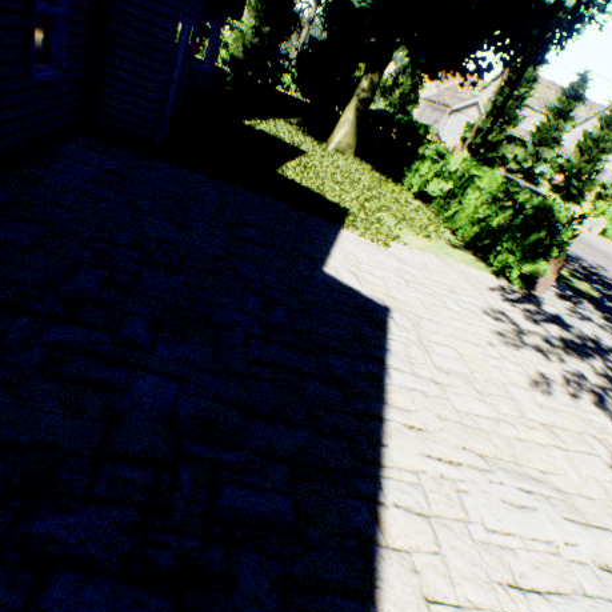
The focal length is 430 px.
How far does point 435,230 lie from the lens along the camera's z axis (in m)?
11.3

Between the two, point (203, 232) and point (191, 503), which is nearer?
point (191, 503)

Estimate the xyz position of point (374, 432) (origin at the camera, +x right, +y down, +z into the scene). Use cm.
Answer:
(56, 106, 361)

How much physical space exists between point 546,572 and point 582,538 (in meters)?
0.69

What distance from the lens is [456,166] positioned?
12367 millimetres

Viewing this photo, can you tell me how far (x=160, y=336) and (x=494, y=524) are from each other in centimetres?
298

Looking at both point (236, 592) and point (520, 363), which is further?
point (520, 363)

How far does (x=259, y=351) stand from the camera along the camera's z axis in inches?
155

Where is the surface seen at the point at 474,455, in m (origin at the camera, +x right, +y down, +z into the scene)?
(1.47, 1.33, 3.90)

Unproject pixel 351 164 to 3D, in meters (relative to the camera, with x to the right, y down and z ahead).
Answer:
(1.64, -5.29, 16.16)

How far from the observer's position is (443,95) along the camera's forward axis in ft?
212

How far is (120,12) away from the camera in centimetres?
687

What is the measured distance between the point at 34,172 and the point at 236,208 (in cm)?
295

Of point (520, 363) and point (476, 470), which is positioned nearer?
point (476, 470)

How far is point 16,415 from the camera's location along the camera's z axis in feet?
7.96

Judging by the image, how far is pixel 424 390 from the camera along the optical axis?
4511 millimetres

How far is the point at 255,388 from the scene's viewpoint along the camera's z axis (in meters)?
3.48

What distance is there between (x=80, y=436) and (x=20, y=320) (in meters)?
1.19

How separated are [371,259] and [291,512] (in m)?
5.42

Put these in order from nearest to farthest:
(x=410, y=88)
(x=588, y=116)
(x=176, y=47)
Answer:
(x=176, y=47)
(x=410, y=88)
(x=588, y=116)

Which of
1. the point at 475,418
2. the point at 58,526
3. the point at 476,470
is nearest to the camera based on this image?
the point at 58,526

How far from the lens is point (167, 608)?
6.38ft

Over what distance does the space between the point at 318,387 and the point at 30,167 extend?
15.6ft
